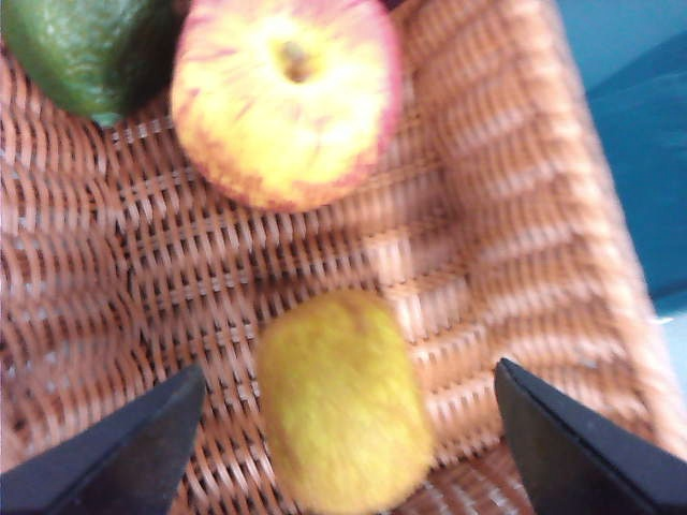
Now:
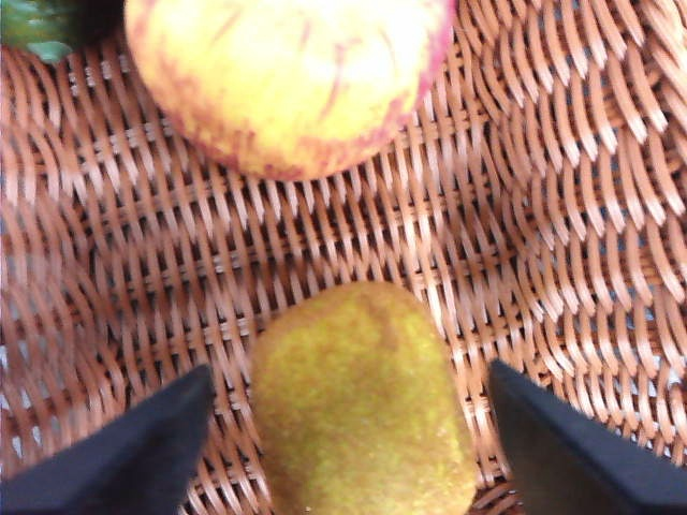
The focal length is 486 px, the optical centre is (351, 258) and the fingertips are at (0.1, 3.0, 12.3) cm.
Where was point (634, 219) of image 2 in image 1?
[552, 240]
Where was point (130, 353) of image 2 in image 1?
[158, 352]
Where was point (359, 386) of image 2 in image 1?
[339, 363]
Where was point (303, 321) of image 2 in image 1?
[296, 316]
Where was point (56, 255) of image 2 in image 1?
[103, 273]
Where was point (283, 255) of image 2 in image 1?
[281, 273]
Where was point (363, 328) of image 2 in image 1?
[342, 319]
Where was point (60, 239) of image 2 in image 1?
[106, 260]
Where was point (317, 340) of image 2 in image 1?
[308, 329]
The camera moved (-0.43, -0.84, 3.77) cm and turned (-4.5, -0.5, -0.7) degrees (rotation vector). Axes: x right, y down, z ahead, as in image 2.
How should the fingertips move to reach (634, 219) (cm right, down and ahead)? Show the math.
Same point in image 1: (552, 240)
Lens distortion: small
Without the rotation = (552, 240) rotated by (4.5, 0.5, 0.7) degrees = (559, 204)
Disparity in x = 559 − 634 = -75 px
Pixels from centre = 559 − 351 = 208 px
Depth = (focal length × move right − pixels from centre × move ahead) / disparity = (486 × (-0.43) − 208 × 3.77) / (-75) = (-208.98 − 784.16) / (-75) = -993.14 / (-75) = 13.2 cm
Right of the camera = (x − centre x) × depth / focal length = (634 − 351) × 13.2 / 486 = 7.7 cm
Down from the camera = (y − centre y) × depth / focal length = (219 − 258) × 13.2 / 486 = -1.1 cm
From the fingertips = (right, down, depth) − fingertips = (7.7, -1.1, 13.2) − (0.1, 3.0, 12.3) = (7.6, -4.1, 0.9) cm
Between the fingers? no
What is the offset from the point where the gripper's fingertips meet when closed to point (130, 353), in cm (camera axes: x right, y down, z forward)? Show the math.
Same point in image 1: (158, 352)
Lens distortion: small
Without the rotation = (158, 352) rotated by (4.5, 0.5, 0.7) degrees = (164, 310)
Disparity in y = 310 − 353 = -43 px
Pixels from centre = 310 − 258 = 52 px
Depth = (focal length × move down − pixels from centre × move ahead) / disparity = (486 × (-0.84) − 52 × 3.77) / (-43) = (-408.24 − 196.04) / (-43) = -604.28 / (-43) = 14.1 cm
Right of the camera = (x − centre x) × depth / focal length = (130 − 351) × 14.1 / 486 = -6.4 cm
Down from the camera = (y − centre y) × depth / focal length = (353 − 258) × 14.1 / 486 = 2.8 cm
From the fingertips = (right, down, depth) − fingertips = (-6.4, 2.8, 14.1) − (0.1, 3.0, 12.3) = (-6.5, -0.2, 1.8) cm
Between the fingers? no
